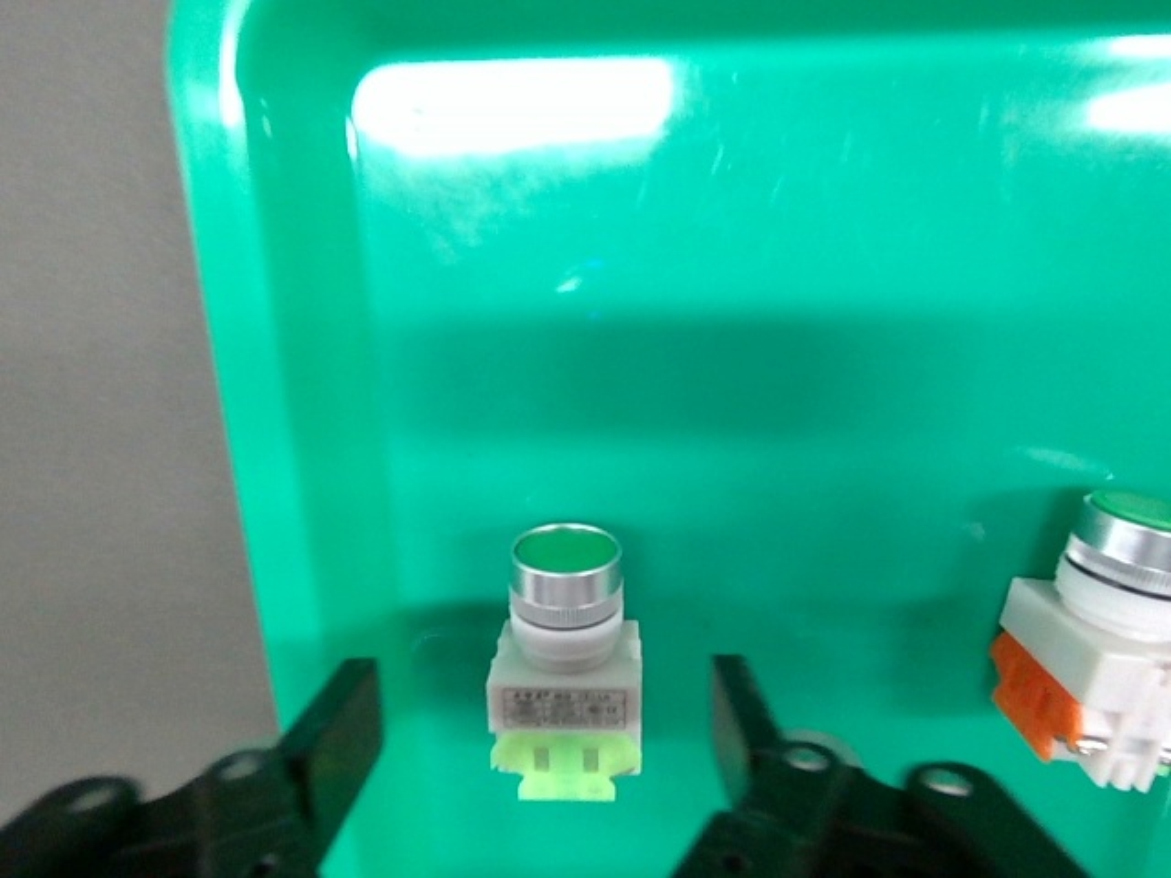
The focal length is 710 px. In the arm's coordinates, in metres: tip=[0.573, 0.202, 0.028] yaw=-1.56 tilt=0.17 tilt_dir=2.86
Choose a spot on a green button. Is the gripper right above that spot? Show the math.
Green button: pixel (564, 681)
Going straight down, the gripper lands at: (547, 707)
Offset right in the image ≈ 0.004 m
Offset up in the image ≈ 0.006 m
Image right, in the arm's axes = (cos(yaw), sin(yaw)) = (cos(-1.56), sin(-1.56)) = (0.011, -1.000)
Image up, in the arm's axes = (-sin(yaw), cos(yaw)) = (1.000, 0.011)
Move = offset right × image right + offset up × image up = 0.004 × (0.011, -1.000) + 0.006 × (1.000, 0.011) = (0.006, -0.004) m
New position = tip + move = (0.573, 0.202) + (0.006, -0.004) = (0.579, 0.198) m
Distance to move = √(0.006² + (-0.004)²) = 0.007 m
Lined up (within 0.02 m)? 0.007 < 0.02, so yes
